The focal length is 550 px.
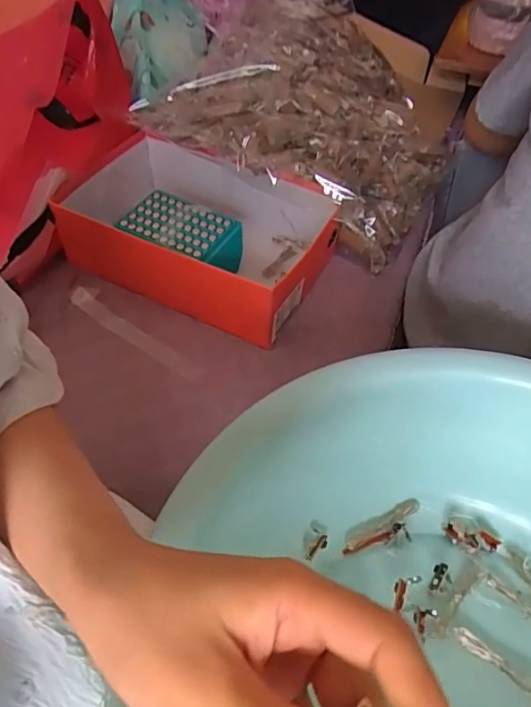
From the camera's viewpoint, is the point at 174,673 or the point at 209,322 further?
the point at 209,322

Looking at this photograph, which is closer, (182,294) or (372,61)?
(182,294)

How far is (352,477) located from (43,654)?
8.93 inches

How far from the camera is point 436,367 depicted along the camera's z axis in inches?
14.46

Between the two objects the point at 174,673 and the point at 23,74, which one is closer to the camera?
the point at 174,673

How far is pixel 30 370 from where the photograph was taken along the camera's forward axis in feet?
1.101

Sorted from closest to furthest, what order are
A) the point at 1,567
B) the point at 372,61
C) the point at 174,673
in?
the point at 174,673 < the point at 1,567 < the point at 372,61

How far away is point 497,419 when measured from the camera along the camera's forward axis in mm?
376

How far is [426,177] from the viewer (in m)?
0.781

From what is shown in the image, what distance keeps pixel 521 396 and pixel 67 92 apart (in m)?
0.674

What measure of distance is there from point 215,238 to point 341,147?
0.201 m

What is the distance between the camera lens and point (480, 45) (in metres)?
0.917

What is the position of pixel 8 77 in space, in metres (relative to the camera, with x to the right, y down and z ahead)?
(-0.316, -0.340, 0.648)

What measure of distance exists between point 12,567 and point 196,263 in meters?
0.359

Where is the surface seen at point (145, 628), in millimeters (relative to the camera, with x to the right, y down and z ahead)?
(-36, 83, 173)

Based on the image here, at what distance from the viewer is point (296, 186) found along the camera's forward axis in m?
0.650

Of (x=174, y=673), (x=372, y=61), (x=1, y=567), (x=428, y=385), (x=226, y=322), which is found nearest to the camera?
(x=174, y=673)

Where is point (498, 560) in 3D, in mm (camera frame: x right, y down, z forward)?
(168, 148, 411)

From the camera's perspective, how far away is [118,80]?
0.702 metres

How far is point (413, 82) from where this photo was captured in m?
1.016

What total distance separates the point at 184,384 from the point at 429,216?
1.474 ft

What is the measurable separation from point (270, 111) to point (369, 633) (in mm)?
649

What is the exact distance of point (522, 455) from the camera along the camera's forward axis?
0.382 m
